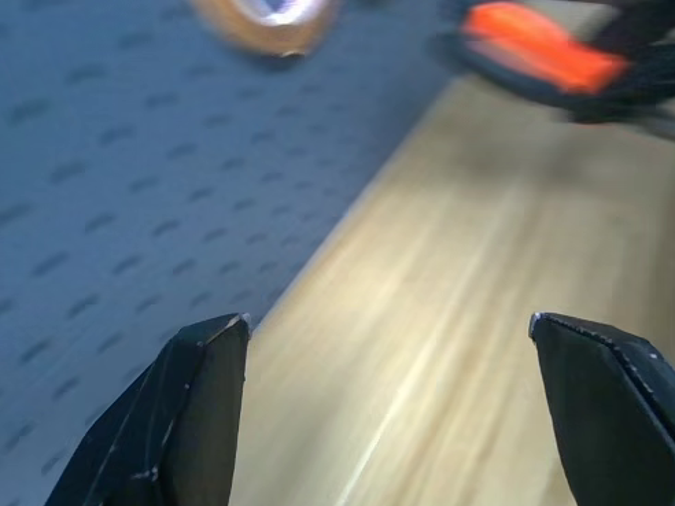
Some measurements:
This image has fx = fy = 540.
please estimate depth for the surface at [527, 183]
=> Approximately 39.1 cm.
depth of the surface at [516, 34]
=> Approximately 25.4 cm.
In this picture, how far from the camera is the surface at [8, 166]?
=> Approximately 17.9 cm.
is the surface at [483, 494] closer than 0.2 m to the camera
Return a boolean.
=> False
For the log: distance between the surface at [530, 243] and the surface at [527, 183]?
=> Approximately 6.1 cm.
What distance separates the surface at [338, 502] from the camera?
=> Approximately 25.0 cm.
